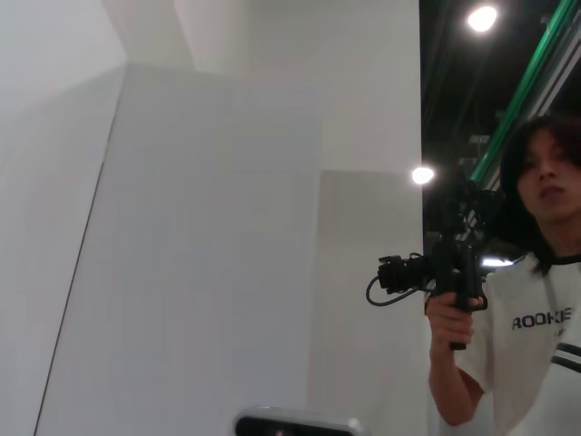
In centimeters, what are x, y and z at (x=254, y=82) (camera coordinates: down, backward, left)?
(-27.3, -109.0, 5.9)

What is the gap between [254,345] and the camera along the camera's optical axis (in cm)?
87.0

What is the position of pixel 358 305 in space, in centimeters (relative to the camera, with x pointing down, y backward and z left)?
(30.5, -198.0, -26.4)

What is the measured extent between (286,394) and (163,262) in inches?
11.49

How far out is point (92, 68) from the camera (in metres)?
0.943

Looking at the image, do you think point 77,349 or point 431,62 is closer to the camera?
point 77,349

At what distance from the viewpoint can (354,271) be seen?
204.0 cm

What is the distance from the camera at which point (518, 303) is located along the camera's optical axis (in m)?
1.162

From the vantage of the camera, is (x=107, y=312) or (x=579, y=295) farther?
(x=579, y=295)

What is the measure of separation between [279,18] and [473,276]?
2.018m

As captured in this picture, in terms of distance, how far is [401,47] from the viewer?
2.473 metres

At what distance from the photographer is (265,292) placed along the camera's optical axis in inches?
35.72

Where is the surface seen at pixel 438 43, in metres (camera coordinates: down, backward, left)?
(-1.360, -4.267, -1.175)

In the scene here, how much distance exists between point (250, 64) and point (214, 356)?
6.172 feet

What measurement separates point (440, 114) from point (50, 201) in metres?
4.722

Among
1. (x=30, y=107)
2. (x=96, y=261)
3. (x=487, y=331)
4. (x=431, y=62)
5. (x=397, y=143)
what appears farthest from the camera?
(x=431, y=62)

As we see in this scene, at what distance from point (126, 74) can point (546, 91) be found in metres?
3.251

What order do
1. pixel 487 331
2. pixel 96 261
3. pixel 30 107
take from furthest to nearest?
pixel 487 331, pixel 96 261, pixel 30 107

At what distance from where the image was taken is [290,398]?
0.840 metres

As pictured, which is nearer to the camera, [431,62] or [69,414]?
[69,414]

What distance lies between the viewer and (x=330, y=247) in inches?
82.31

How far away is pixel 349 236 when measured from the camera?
2102 mm

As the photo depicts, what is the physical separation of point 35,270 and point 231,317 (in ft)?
0.975
